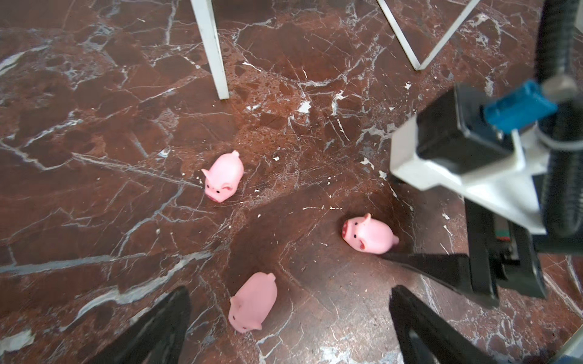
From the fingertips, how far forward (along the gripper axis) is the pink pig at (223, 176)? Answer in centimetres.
11.8 centimeters
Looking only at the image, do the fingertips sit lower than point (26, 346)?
no
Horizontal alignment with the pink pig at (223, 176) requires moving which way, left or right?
left
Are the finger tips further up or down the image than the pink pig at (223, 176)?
down
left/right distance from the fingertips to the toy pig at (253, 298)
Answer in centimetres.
left: 2.9 centimeters
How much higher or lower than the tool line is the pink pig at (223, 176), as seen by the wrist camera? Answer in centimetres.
up: 0.3 centimeters
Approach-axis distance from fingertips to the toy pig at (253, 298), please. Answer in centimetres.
4.9 centimeters
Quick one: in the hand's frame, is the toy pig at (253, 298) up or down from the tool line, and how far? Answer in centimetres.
down: 6.8 centimeters
